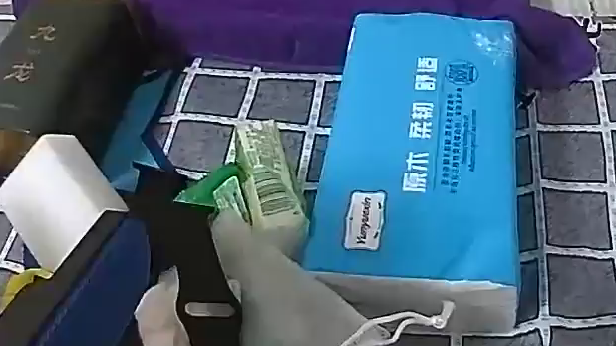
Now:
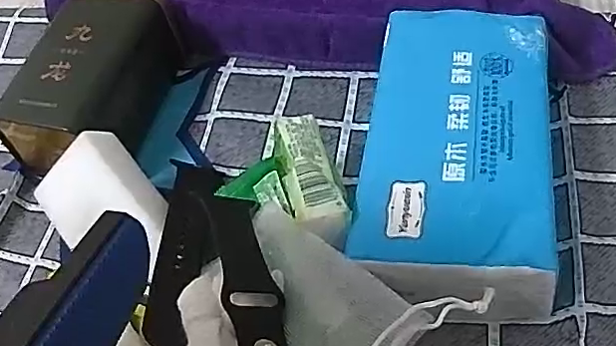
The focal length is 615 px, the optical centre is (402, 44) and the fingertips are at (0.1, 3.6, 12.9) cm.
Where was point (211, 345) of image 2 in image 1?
out of view
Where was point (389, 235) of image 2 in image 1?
[346, 247]
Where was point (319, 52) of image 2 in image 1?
[284, 54]
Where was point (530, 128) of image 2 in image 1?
[494, 137]
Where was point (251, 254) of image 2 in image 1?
[209, 263]
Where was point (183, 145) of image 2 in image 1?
[147, 147]
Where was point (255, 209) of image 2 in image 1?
[214, 217]
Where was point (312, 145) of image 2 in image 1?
[271, 152]
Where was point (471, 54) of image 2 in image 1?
[437, 60]
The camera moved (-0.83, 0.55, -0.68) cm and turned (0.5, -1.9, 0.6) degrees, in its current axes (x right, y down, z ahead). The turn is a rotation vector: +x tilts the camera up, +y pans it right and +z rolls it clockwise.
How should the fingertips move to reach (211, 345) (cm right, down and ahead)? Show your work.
In image 1: out of view, so can't triangulate
Depth ≈ 20.7 cm
Right of the camera ≈ -7.3 cm
Down from the camera ≈ 11.5 cm
From the fingertips = (right, down, depth) - fingertips = (-7.3, 11.5, 20.7) - (0.1, 3.6, 12.9) = (-7.4, 7.9, 7.8) cm
If I closed now, would that point be between the fingertips? no
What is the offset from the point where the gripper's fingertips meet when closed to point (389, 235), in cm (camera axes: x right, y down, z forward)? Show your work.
In image 1: (346, 247)
Lens distortion: too large to triangulate
Depth ≈ 24.3 cm
Right of the camera ≈ -0.5 cm
Down from the camera ≈ 7.8 cm
From the fingertips = (right, down, depth) - fingertips = (-0.5, 7.8, 24.3) - (0.1, 3.6, 12.9) = (-0.6, 4.2, 11.4) cm
If I closed now, would that point be between the fingertips? no
